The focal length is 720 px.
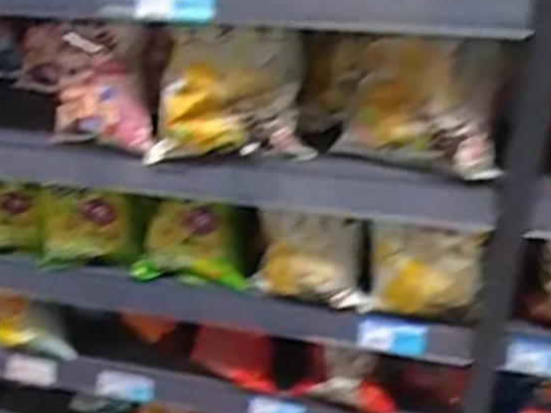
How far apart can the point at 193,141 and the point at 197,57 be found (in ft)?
0.32

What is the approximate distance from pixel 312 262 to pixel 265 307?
0.441 ft

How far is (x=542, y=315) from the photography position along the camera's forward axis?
33.52 inches

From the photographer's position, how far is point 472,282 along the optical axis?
2.747 feet

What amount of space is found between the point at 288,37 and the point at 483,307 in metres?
0.39

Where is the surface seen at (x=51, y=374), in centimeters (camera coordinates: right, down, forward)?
(-38.8, 29.1, 124.2)

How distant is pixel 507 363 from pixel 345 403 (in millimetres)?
259

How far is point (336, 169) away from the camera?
849 millimetres

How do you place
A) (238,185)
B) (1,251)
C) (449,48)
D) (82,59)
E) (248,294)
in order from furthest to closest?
(1,251) → (248,294) → (238,185) → (82,59) → (449,48)

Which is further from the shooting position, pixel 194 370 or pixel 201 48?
pixel 194 370

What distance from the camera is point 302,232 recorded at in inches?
34.66

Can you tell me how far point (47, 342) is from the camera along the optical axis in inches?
47.01

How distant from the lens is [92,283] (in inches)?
41.94

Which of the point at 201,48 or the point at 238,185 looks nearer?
the point at 201,48

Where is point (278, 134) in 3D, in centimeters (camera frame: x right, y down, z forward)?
(0.3, -8.0, 79.4)

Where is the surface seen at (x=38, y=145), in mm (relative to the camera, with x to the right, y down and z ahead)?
(-301, -78, 906)

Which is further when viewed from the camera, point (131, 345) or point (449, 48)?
point (131, 345)

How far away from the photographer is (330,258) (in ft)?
2.91

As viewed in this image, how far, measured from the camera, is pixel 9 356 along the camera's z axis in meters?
1.24

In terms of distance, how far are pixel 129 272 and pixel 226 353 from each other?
0.20 m

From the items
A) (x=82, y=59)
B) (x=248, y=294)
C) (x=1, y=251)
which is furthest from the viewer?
(x=1, y=251)

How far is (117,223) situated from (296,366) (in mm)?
392

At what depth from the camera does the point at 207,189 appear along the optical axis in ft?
2.96
